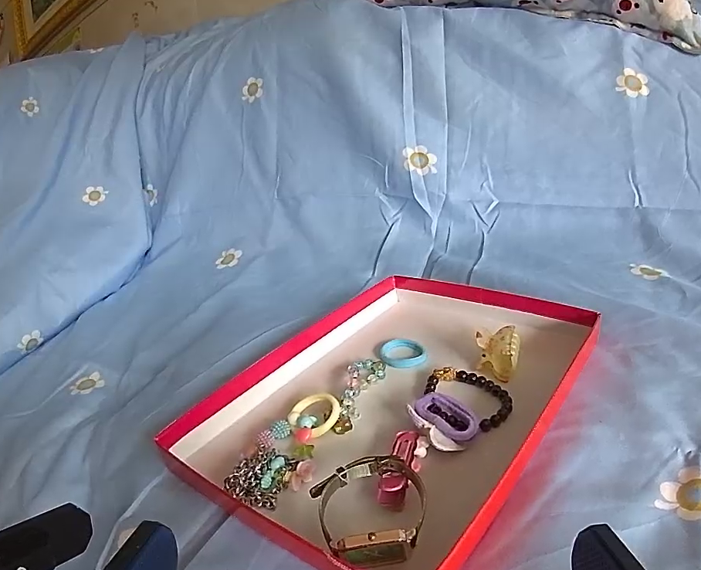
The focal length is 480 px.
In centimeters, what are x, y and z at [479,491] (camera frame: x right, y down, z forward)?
(7.1, 11.0, 23.3)

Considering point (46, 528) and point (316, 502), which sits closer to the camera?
point (46, 528)

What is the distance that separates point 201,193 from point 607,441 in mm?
757

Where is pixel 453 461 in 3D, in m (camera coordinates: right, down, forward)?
(0.061, 0.102, 0.260)

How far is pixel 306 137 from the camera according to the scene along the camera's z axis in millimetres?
708

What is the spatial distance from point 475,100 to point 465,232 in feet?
0.647

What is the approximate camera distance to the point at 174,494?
27.4 cm

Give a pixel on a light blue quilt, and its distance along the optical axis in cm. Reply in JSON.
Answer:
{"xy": [283, 183], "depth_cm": 73.0}

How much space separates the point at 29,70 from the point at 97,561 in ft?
3.459

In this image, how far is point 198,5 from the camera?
1.007 m

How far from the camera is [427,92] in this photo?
63.7cm

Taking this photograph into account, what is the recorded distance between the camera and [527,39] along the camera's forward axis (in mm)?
587

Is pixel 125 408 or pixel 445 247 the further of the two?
pixel 445 247

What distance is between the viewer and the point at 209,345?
473 millimetres

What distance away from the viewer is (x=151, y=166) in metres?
0.883

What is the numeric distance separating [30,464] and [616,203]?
71.6cm

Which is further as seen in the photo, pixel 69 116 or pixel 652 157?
pixel 69 116

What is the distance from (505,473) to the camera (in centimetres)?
21.2
